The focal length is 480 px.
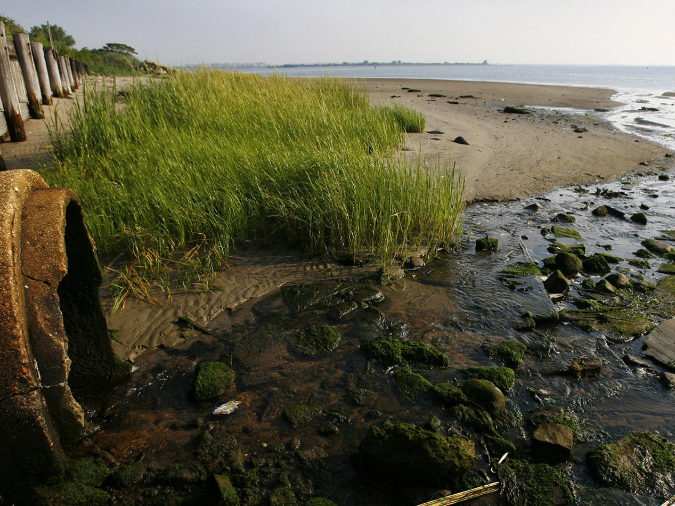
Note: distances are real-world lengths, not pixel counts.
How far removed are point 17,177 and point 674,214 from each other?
6.85 m

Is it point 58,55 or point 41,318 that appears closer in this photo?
point 41,318

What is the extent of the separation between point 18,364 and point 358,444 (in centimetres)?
149

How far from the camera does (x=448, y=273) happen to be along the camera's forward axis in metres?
4.33

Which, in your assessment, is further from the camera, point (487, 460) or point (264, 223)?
point (264, 223)

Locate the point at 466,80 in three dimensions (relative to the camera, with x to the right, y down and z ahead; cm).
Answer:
(957, -1274, 3501)

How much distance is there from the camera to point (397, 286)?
412cm

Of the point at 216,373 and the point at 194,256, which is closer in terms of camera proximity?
the point at 216,373

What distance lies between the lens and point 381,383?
2.86 m

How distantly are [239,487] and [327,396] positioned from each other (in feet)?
2.41

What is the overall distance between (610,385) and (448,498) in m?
1.42

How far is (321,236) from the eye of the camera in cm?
456

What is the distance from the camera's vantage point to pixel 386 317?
3.62 m

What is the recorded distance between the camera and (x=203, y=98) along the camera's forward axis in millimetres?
7981

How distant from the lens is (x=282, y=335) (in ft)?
11.1

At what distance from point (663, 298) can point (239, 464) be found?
11.9 feet

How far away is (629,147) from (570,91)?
696 inches

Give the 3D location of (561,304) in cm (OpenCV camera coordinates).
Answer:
(182, 42, 379)

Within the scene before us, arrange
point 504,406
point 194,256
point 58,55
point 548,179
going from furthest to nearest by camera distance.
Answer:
point 58,55, point 548,179, point 194,256, point 504,406

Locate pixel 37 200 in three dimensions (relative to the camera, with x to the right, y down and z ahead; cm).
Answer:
(-132, -23, 221)

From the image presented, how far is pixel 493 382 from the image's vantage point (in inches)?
110

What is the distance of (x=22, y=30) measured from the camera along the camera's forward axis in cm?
1823

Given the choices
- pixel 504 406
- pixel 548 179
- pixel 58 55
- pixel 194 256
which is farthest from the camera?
pixel 58 55
